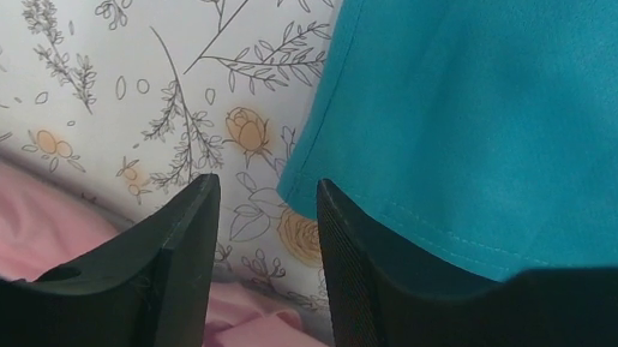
Query: After flipping this image so left swaps with right, is the teal fabric near column 487, row 113 on the left or right?
Result: left
Query: If you cut the photo in half but wanted to keep the part of the cloth near column 16, row 227, which half would you keep, right or left?
Result: left
Query: Suppose a robot must pull the cloth near column 16, row 227, not push it, so it ends up further off-centre in the image. Which side of the cloth near column 16, row 227 should the gripper hold, right or left?
Result: left
